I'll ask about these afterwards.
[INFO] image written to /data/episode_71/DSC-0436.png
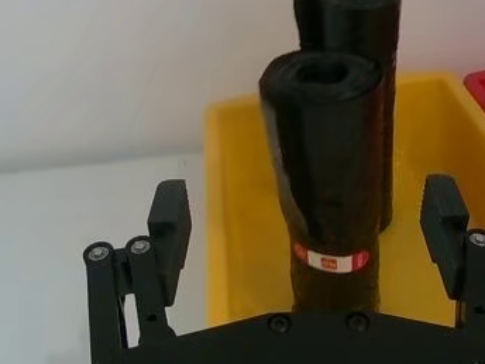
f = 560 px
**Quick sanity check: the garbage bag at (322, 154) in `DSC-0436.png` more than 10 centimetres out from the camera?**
Yes.

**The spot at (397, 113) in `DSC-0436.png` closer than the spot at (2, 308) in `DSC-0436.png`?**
No.

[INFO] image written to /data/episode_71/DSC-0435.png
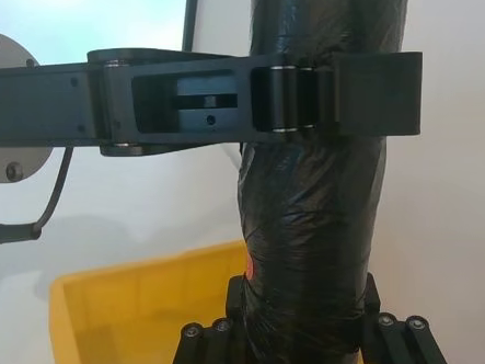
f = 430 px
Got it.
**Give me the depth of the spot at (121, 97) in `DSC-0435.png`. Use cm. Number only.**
11.1

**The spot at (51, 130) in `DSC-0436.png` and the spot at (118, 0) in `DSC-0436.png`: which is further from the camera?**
spot at (51, 130) in `DSC-0436.png`

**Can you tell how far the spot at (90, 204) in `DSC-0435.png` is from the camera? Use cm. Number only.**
55.8

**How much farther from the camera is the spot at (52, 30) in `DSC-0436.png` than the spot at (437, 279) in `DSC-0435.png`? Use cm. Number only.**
5.9

